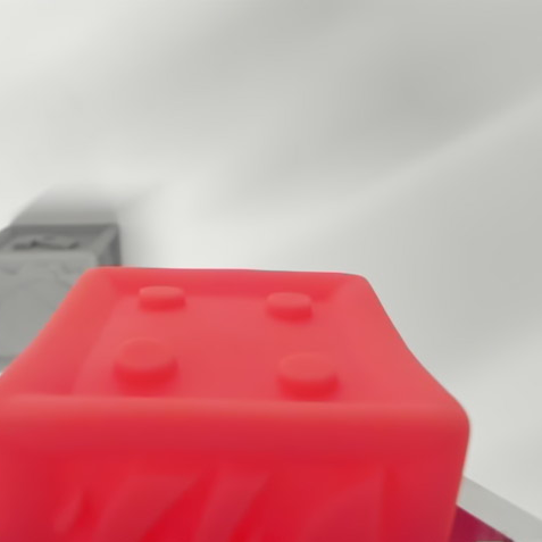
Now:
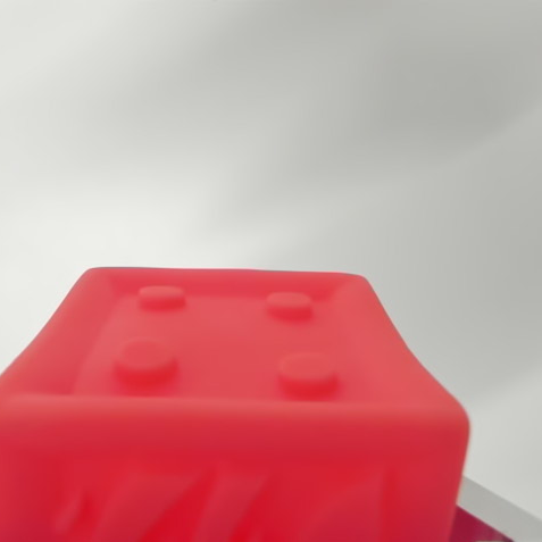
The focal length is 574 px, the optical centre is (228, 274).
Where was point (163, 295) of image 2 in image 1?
moved
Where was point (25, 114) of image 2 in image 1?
[268, 29]
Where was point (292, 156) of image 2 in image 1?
[517, 82]
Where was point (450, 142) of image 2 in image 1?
out of view
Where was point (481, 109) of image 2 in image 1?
out of view
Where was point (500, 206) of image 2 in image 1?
out of view
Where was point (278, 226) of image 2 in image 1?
[493, 152]
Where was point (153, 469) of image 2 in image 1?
moved
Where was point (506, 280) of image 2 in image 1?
out of view
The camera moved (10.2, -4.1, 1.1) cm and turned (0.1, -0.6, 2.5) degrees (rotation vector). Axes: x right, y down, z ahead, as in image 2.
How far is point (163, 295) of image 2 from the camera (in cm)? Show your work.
Match in image 1: it moved, so can't triangulate
Estimated depth ≈ 9.1 cm
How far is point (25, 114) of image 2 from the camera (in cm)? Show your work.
Match in image 1: (268, 29)
Lens distortion: small
With the camera's turn undone = (268, 29) rotated by (-0.1, 0.6, -2.5) degrees = (263, 28)
Shift in x = 263 − 25 = 238 px
Pixels from centre = 263 − 228 = 35 px
Depth = (focal length × move right − pixels from centre × move ahead) / shift = (574 × 10.2 − 35 × 1.1) / 238 = (5854.8 − 38.5) / 238 = 5816.3 / 238 = 24.4 cm
